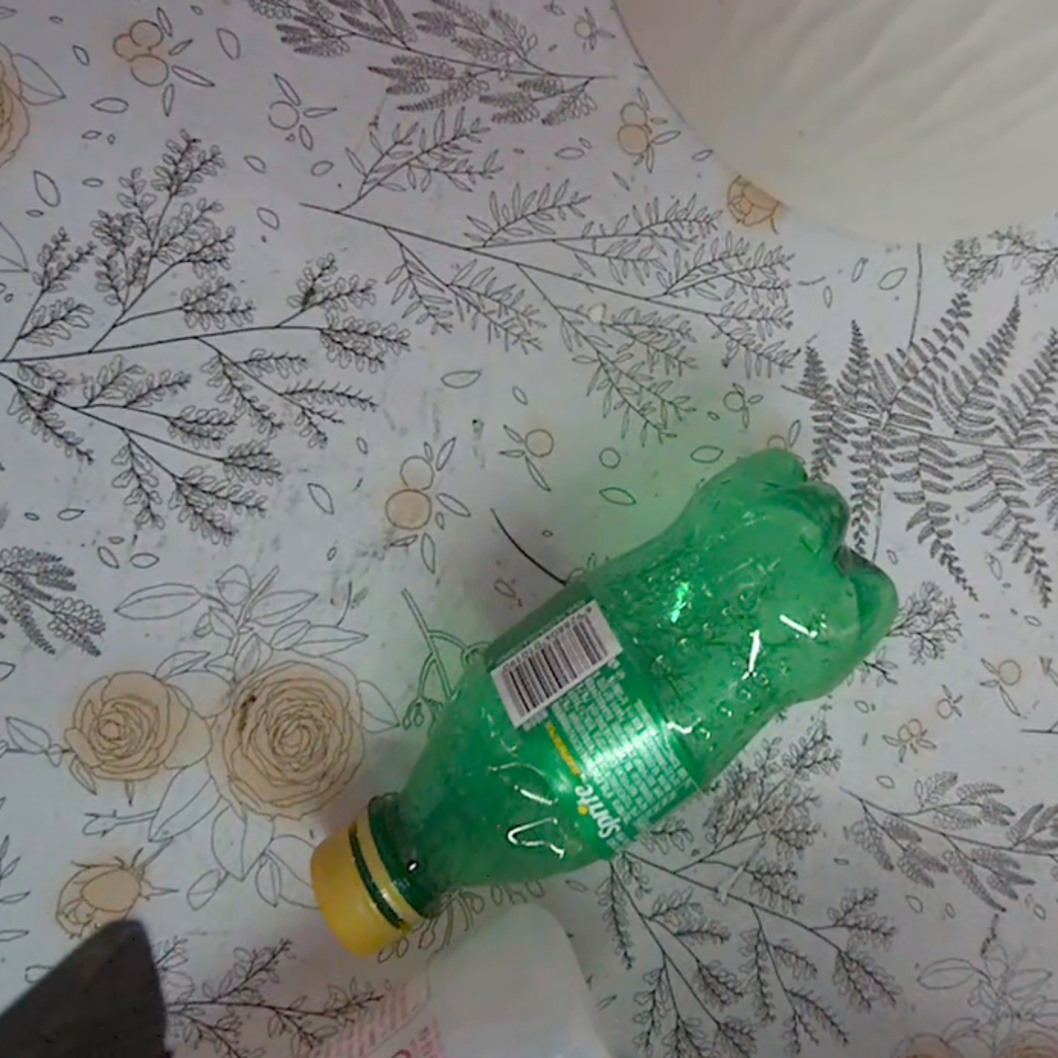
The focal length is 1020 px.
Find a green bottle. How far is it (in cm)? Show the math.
Location: (613, 702)
Endpoints: (327, 918), (845, 529)
Size in the image = sqrt((845 - 327)**2 + (918 - 529)**2) = 648 px
Actual size ~ 15.7 cm
Depth = focal length * actual size / size in the image = 1020 * 15.7 / 648 = 24.7 cm
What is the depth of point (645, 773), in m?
0.251
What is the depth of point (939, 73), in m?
0.242
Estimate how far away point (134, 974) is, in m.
0.088
